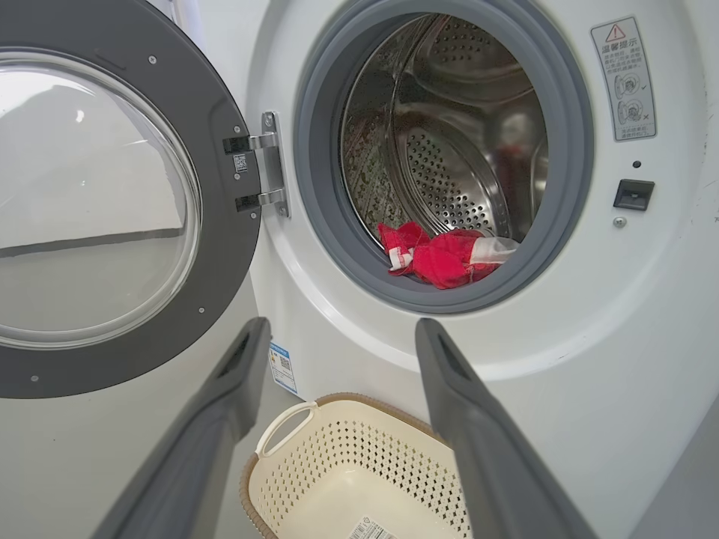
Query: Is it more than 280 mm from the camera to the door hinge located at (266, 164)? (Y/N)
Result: Y.
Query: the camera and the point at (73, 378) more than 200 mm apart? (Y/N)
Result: Y.
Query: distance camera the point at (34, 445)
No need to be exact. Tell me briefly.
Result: Approximately 633 mm.
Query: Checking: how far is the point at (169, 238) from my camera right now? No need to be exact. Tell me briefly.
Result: It's 433 mm away.
